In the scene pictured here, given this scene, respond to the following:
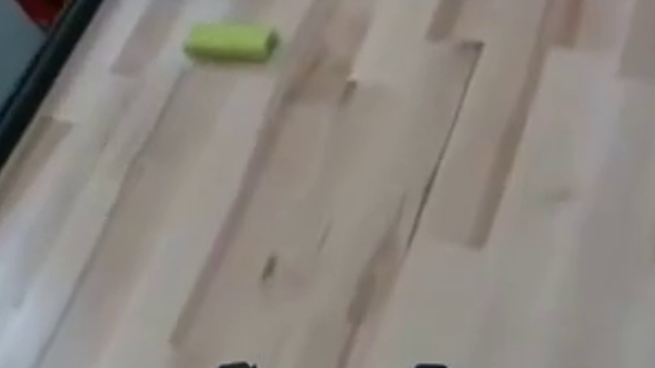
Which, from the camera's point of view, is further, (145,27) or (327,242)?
(145,27)

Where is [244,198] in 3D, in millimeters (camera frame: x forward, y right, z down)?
(498, -59, 11)

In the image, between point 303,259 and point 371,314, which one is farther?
point 303,259

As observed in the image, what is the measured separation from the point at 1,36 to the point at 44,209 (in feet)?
6.194

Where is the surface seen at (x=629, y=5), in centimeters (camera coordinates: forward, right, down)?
(49.7, 19.6, -11.5)

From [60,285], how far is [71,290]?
0.012m

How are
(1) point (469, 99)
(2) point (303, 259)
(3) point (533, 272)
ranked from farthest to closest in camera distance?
(1) point (469, 99)
(2) point (303, 259)
(3) point (533, 272)

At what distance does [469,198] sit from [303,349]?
139 millimetres

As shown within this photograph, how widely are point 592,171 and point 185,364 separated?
0.274 meters

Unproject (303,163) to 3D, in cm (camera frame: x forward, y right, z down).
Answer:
(50.0, -1.8, -1.3)

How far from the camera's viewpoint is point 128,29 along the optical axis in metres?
0.637

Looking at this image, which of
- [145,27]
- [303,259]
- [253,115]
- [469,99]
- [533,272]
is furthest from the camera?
[145,27]

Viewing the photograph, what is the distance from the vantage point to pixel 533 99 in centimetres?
47.6

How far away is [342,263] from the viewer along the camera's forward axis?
17.64 inches

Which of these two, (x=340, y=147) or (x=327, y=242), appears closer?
(x=327, y=242)

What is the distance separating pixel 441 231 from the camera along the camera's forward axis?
0.441 meters

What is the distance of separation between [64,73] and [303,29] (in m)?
0.224

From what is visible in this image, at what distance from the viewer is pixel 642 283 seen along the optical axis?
39.1 centimetres

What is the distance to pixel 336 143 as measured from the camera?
502mm

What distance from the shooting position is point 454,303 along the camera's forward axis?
0.413 metres

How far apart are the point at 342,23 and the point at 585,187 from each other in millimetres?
229

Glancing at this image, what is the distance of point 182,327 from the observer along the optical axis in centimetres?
45.4

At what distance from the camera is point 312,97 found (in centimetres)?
53.2
